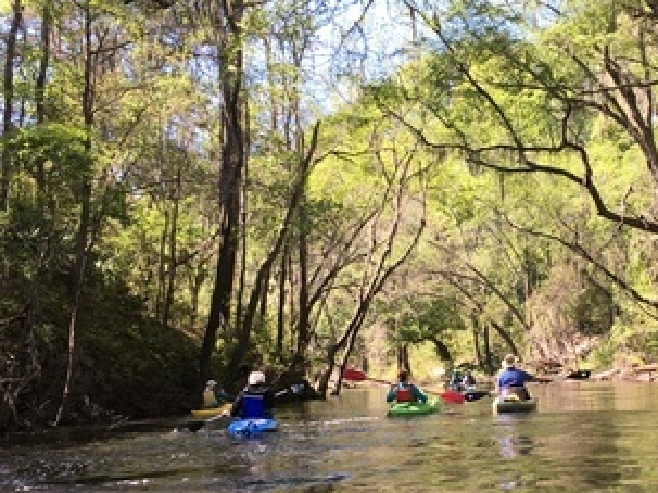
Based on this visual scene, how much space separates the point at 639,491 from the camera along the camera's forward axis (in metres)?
7.31

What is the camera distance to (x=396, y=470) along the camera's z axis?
10.0m

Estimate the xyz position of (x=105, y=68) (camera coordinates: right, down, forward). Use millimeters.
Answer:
(-5483, -4382, 25238)

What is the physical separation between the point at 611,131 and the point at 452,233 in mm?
15963

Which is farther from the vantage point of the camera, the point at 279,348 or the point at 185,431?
the point at 279,348

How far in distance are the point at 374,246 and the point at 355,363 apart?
100 feet

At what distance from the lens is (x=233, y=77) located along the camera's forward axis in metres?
21.8

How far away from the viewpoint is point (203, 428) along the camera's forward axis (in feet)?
54.6

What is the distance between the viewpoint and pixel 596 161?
121ft

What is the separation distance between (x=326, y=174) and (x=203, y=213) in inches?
160

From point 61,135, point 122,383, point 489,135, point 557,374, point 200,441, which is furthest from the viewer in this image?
point 557,374

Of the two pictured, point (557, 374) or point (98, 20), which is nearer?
point (98, 20)

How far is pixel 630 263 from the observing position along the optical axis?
129 feet

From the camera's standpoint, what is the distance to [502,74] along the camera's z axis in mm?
23742

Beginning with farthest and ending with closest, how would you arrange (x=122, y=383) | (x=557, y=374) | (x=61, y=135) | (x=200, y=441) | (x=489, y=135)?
(x=557, y=374) → (x=489, y=135) → (x=122, y=383) → (x=61, y=135) → (x=200, y=441)

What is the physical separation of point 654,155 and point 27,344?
17.0 m

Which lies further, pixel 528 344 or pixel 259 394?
pixel 528 344

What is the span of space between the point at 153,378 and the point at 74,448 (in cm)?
955

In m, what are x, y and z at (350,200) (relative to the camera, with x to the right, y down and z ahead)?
(0.75, -1.50, 32.42)

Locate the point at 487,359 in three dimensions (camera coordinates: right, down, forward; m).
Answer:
(9.38, 6.69, 56.24)

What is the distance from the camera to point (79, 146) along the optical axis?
18546 millimetres

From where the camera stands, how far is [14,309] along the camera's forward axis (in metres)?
18.4

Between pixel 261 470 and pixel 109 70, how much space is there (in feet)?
55.7
